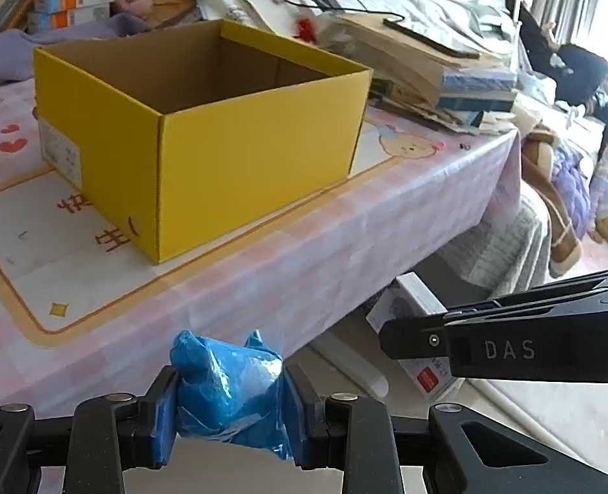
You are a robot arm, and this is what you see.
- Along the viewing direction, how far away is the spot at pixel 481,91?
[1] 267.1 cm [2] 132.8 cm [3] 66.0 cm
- [3]
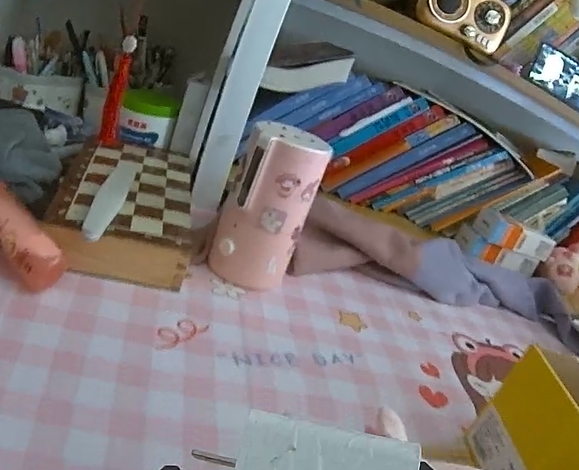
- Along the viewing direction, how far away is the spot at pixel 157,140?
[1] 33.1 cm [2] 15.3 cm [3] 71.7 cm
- [3]
